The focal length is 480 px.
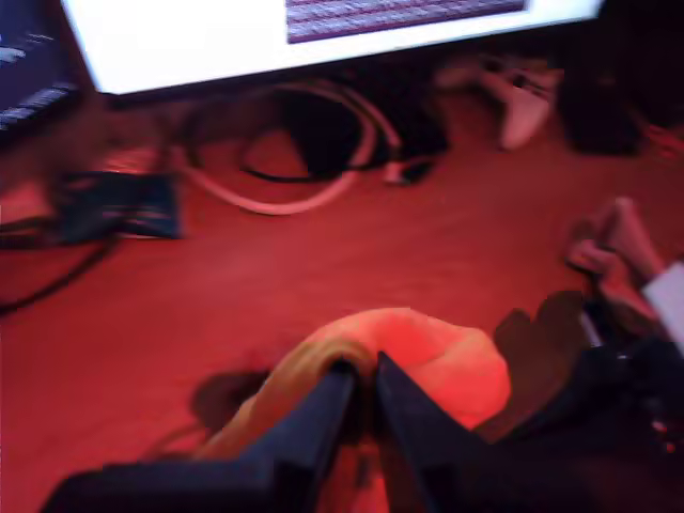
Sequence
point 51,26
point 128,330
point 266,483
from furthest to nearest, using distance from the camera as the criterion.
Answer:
point 128,330
point 51,26
point 266,483

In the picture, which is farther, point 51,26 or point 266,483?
point 51,26

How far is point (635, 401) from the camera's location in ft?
0.858

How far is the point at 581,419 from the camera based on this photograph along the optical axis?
0.283 m

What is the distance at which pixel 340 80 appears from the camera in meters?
0.598

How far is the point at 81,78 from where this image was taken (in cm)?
38.7

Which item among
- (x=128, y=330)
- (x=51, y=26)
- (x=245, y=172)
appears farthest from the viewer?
(x=245, y=172)

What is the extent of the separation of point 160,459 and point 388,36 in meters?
0.427

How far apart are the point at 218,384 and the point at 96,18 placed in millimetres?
299

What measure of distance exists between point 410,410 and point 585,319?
0.967 feet

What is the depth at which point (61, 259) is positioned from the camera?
45.4 cm

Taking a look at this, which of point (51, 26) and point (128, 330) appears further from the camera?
point (128, 330)

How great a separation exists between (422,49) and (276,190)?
0.697ft

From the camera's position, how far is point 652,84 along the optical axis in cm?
65.3

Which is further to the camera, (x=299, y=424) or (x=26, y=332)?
(x=26, y=332)

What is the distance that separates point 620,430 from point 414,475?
0.232 meters

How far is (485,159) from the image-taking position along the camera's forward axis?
59.3cm

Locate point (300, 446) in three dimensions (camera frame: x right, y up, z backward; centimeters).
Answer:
(-0.8, -3.2, -8.4)

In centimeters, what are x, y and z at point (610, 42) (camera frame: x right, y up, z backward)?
(33.0, 27.8, -61.3)

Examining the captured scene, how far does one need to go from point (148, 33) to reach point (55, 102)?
9.0 cm

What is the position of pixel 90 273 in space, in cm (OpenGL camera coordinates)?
(-24.1, -1.0, -45.2)

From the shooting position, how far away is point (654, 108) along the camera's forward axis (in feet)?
2.177

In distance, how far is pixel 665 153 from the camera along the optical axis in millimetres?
635
